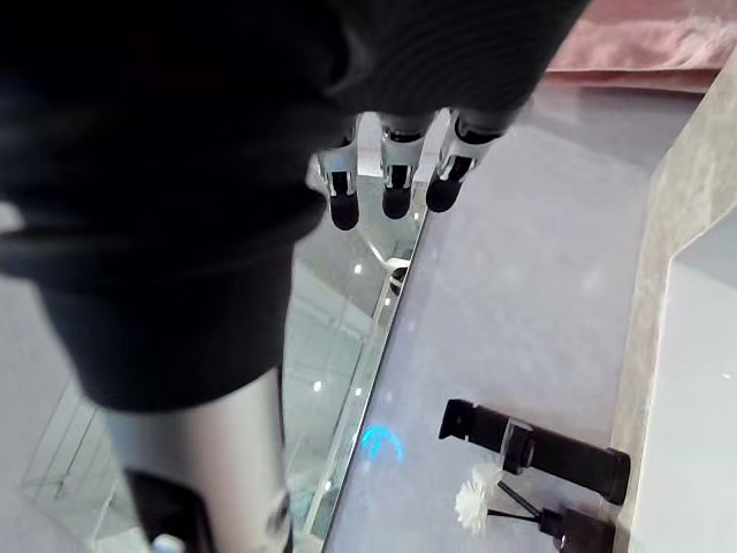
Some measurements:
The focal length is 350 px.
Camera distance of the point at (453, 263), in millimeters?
Approximately 555mm.
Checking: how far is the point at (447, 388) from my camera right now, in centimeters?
Approximately 49.6cm.
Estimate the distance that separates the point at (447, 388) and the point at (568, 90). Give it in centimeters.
Approximately 52.1cm.
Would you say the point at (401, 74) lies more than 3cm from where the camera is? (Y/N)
Y.
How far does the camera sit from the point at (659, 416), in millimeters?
Approximately 314mm.
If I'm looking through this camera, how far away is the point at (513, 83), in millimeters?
Approximately 74mm.
